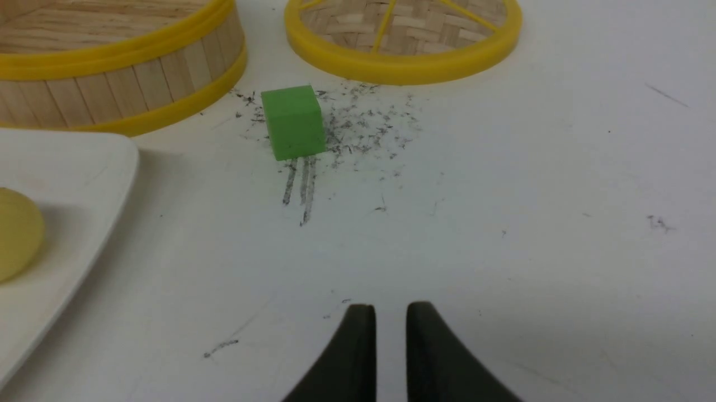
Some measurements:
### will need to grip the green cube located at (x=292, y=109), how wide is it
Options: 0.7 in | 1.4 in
1.4 in

